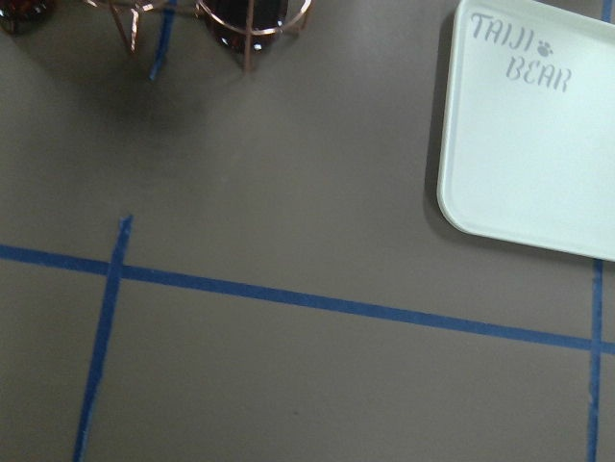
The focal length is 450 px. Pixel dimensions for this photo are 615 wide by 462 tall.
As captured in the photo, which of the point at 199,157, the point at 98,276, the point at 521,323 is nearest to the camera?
the point at 98,276

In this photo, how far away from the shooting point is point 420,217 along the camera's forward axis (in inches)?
14.42

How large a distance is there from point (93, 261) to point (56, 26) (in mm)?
177

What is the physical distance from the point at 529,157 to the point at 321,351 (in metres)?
0.247

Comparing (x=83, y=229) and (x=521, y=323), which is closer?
(x=83, y=229)

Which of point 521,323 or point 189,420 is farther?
point 521,323

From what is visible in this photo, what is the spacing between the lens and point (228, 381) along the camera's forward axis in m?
0.326

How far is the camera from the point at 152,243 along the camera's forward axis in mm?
327

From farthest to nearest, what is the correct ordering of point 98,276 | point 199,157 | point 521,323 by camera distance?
point 521,323, point 199,157, point 98,276

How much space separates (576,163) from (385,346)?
240 mm

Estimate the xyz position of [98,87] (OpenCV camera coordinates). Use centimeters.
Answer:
(-15.6, -10.9, 33.2)

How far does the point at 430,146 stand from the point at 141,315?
26.3 centimetres

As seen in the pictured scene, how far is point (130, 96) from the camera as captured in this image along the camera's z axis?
336mm

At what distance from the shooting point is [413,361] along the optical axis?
0.353 metres

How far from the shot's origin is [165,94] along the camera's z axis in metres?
0.340

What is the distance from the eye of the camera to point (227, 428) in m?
0.322

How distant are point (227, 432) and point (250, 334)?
0.071 metres

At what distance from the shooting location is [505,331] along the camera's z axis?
37.0cm

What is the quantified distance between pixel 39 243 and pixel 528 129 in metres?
0.405

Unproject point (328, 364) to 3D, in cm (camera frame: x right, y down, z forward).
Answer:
(1.5, 9.9, 34.1)

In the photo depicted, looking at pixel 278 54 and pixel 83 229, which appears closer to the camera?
pixel 83 229

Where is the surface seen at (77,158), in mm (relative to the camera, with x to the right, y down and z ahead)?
(-167, -55, 324)

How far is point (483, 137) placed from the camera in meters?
0.385
